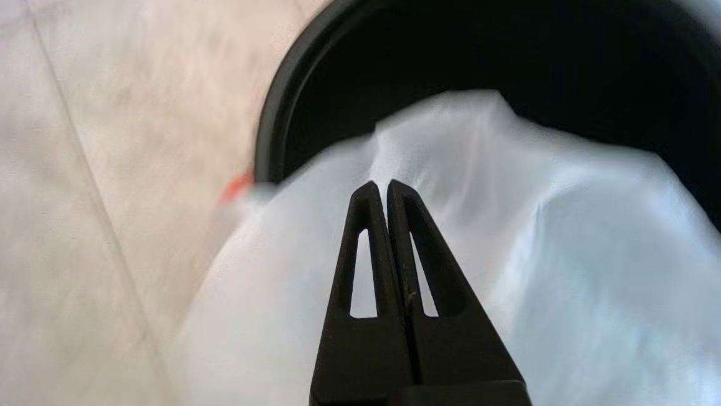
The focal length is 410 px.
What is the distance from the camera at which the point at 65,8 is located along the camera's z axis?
0.497 m

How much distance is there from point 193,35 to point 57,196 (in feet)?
0.822

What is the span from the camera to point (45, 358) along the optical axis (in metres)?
0.448

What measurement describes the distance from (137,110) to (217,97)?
0.097m

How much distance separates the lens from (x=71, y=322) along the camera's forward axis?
454 millimetres

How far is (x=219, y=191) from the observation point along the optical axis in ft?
1.560

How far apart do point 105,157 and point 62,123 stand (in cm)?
6.8

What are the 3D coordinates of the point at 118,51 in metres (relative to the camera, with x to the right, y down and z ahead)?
(-0.296, -0.184, 0.492)

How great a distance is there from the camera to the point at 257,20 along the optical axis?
0.498 meters

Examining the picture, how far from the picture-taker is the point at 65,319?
0.454 metres

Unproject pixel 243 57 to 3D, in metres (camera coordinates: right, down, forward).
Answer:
(-0.142, -0.176, 0.493)

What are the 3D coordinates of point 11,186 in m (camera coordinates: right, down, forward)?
(-0.412, -0.019, 0.469)

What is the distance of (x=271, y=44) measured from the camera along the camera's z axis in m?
0.495

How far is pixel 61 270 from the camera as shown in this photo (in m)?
0.460

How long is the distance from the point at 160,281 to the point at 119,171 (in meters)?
0.139

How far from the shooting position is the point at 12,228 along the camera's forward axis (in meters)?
0.464

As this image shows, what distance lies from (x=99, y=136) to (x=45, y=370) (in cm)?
27.4

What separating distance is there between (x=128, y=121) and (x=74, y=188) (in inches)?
3.97
